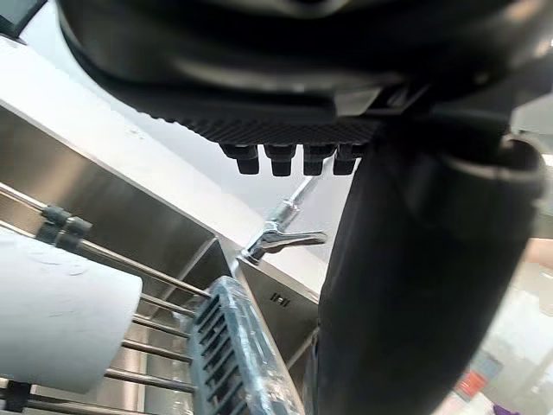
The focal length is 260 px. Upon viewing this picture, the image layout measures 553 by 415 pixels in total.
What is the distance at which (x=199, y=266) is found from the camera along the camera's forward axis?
16.84 inches

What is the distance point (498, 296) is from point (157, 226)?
1.520 feet

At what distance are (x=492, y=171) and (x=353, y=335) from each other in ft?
0.148

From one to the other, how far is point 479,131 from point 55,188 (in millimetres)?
463

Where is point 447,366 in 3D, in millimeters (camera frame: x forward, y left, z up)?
(56, -35, -32)

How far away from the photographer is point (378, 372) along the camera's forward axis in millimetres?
63

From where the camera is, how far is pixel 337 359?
70 mm

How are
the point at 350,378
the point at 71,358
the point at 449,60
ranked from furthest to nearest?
the point at 71,358 → the point at 350,378 → the point at 449,60

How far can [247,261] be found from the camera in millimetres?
436

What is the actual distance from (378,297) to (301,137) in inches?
1.79

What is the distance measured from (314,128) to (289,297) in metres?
0.477

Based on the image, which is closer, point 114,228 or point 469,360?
point 469,360

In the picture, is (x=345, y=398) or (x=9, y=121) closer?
(x=345, y=398)

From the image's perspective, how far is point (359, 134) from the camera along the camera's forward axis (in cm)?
6.4

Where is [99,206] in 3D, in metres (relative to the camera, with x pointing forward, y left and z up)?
(0.380, 0.279, 0.023)

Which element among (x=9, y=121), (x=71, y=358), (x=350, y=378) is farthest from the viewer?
(x=9, y=121)

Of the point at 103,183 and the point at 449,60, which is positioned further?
the point at 103,183

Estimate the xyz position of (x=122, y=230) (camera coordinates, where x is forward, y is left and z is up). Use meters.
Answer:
(0.404, 0.260, -0.014)

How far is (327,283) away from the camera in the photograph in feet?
0.274

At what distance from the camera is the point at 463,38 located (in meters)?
0.038

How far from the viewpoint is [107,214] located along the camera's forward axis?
1.272 feet

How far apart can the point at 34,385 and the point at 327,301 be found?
18.7 centimetres

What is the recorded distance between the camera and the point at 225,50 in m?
0.041
